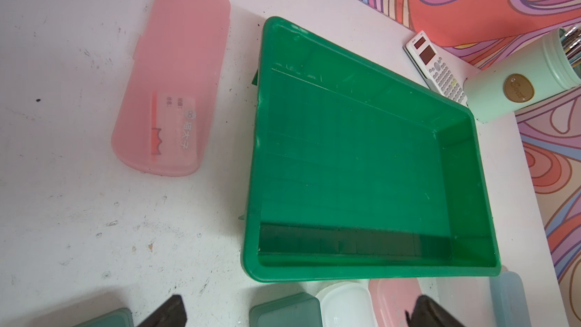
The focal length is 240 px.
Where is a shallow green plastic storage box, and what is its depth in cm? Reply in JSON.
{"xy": [367, 200], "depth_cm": 32.3}
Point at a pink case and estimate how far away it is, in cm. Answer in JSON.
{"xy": [164, 120], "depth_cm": 21.8}
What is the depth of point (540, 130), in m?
0.63
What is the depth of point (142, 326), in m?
0.07
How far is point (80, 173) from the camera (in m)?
0.20
